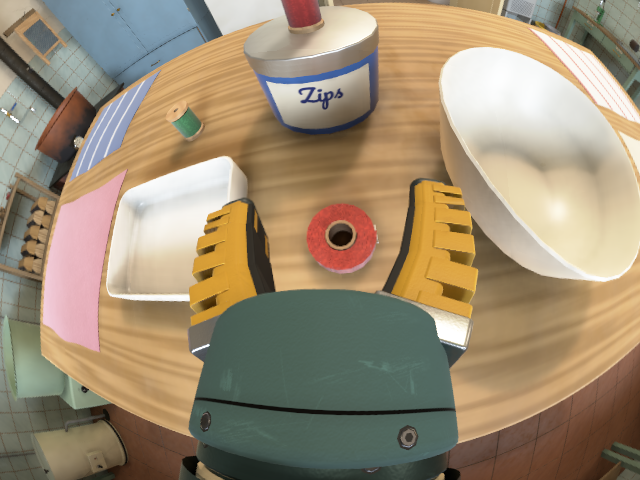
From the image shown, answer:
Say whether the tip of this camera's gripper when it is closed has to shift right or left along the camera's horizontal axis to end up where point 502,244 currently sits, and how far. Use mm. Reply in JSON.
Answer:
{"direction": "right", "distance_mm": 104}

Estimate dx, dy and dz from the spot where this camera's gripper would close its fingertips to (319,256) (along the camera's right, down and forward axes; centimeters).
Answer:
(-0.6, 2.0, 5.3)

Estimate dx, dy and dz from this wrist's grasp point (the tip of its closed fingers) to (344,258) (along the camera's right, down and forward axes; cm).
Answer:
(1.1, 2.2, 4.9)

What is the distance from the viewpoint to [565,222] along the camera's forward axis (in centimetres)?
14.0

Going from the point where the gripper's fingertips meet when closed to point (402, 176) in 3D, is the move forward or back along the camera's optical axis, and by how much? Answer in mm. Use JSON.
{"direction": "forward", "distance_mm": 77}

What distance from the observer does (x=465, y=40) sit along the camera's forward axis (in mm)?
247

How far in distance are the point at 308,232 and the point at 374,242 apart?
0.048m

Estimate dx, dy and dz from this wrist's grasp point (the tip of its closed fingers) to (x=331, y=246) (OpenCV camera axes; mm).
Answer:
(2, 13, 53)

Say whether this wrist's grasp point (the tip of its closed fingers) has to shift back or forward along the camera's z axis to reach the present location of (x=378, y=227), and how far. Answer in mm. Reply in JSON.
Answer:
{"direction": "forward", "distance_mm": 68}

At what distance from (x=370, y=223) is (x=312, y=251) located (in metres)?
0.046

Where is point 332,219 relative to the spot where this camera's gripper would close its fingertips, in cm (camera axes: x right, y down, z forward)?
(0.3, -0.6, 5.9)

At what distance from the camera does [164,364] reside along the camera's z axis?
7.15 inches

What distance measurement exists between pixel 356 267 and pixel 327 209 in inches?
1.88

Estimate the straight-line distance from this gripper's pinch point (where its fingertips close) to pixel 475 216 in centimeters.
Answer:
9.1

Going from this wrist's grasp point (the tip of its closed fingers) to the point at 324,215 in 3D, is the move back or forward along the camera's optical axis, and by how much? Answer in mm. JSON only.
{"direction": "forward", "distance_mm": 61}

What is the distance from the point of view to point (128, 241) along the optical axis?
0.717 ft

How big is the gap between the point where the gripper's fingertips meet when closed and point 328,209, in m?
0.063

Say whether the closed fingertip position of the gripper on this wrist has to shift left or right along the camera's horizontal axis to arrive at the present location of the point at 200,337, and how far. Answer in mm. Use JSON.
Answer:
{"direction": "left", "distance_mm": 40}

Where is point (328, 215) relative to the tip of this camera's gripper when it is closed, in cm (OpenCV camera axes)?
(0.0, -0.9, 6.0)

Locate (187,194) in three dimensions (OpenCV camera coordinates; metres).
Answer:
(-0.140, -0.048, 0.229)
